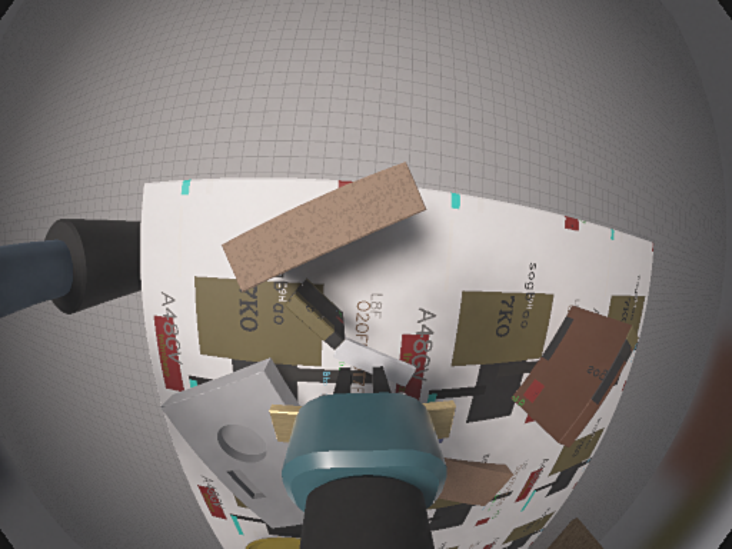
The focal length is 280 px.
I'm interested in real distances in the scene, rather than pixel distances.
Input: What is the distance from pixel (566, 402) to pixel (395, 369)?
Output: 0.145 meters
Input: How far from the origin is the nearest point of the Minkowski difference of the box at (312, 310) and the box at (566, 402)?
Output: 0.181 meters
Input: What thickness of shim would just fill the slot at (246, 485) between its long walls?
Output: 0.016 meters
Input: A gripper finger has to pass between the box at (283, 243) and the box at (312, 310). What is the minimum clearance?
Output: 0.012 meters
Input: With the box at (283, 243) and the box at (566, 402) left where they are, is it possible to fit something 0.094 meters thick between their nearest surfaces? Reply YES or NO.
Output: YES
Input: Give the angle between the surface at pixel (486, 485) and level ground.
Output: 10°
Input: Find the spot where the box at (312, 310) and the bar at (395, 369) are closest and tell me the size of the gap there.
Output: 0.013 meters
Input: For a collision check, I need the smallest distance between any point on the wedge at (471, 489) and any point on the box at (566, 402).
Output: 0.078 meters
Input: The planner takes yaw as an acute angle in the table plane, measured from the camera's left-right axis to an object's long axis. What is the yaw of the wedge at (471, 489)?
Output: 25°
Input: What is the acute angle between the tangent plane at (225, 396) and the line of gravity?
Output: 90°
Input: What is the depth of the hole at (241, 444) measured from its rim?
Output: 0.010 meters
